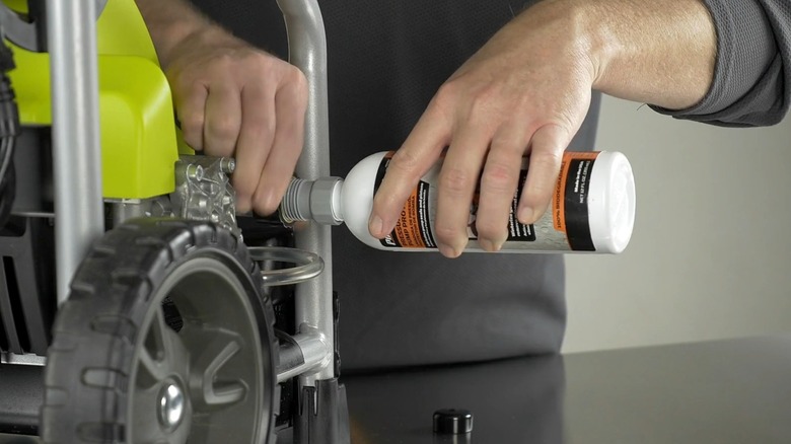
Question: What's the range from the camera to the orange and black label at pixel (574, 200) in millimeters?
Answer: 964 millimetres

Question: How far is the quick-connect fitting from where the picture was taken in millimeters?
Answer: 1046 millimetres

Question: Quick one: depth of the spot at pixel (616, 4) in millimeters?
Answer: 1146 millimetres

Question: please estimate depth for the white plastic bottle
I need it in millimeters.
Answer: 972 millimetres

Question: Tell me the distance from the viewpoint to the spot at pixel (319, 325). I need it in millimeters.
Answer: 1070 millimetres

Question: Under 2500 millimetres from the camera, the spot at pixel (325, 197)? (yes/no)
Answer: yes

